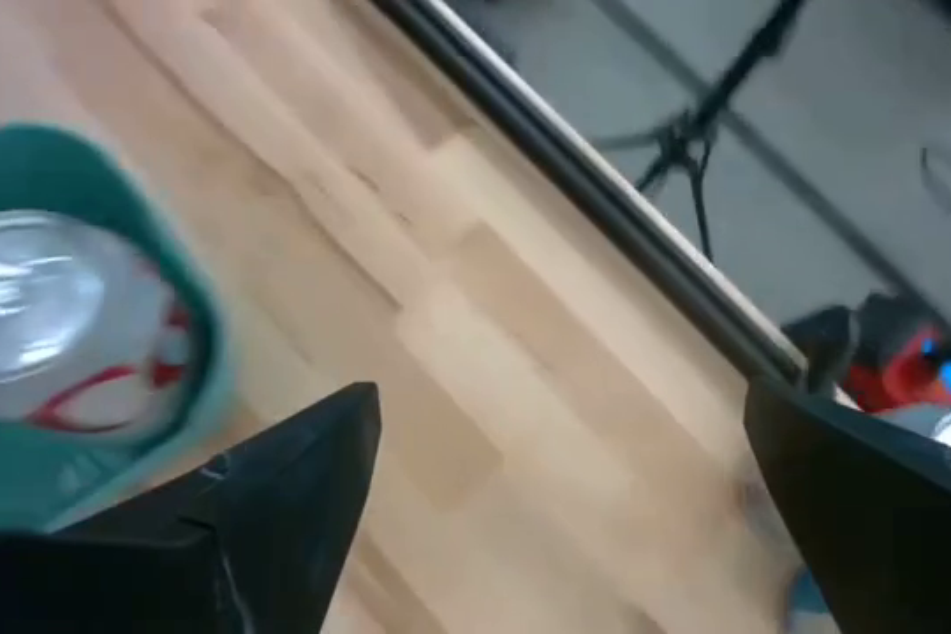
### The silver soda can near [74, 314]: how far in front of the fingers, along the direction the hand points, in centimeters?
6

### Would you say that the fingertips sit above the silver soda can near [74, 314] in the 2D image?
no

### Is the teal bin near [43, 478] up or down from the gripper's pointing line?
down

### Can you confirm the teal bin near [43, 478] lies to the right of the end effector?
no

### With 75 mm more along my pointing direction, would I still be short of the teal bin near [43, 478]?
yes

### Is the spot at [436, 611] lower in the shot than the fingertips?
yes

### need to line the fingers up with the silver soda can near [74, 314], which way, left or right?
left

